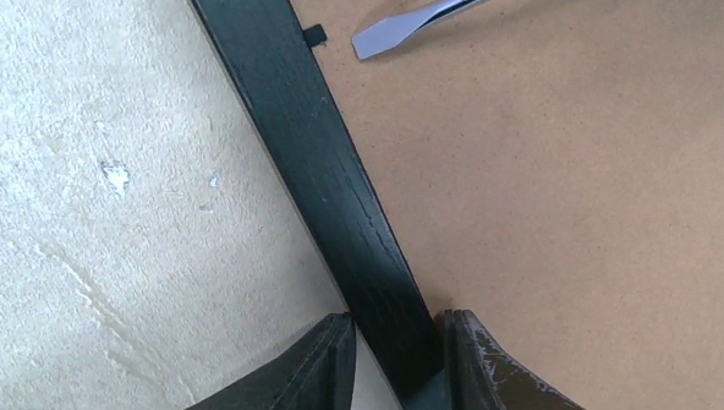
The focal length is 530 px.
Where along the depth axis is the spot at pixel column 338, row 131, counting from the camera, in centimetres? Tell me briefly.
13.6 cm from the camera.
Where along the depth axis is the spot at pixel column 138, row 340, counting from the camera, in centimetres? Tell me briefly.
14.8 cm from the camera.
Where along the depth axis is the spot at pixel column 70, row 235, counting from the camera, in centimetres? Tell me briefly.
13.9 cm from the camera.
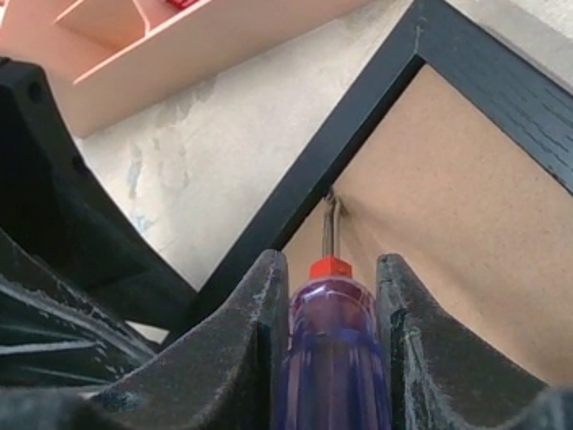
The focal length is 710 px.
Where along the depth axis is the spot at pixel column 38, row 227, counting from the camera, in centimetres? Tell me briefly.
27.1 cm from the camera.
Where along the depth axis is the spot at pixel column 51, row 228, counting from the camera, in centimetres? Tell me briefly.
27.1 cm from the camera.
Where along the depth axis is the spot at pixel column 520, row 357, counting from the camera, in centimetres? Tell me briefly.
16.8 cm from the camera.
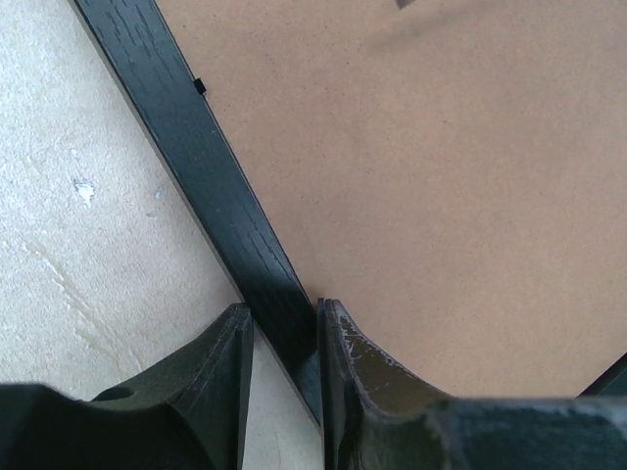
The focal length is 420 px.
Where along the depth axis is the spot at pixel column 590, row 163, counting from the camera, in centimetres? Tell me briefly.
19.4 cm from the camera.
Where along the depth axis is the spot at pixel column 375, row 51, counting from the camera, in centimetres? Tell me briefly.
14.5 cm from the camera.
Where along the depth axis is the spot at pixel column 393, row 61, counting from the camera, in centimetres? Tell me briefly.
14.8 cm from the camera.
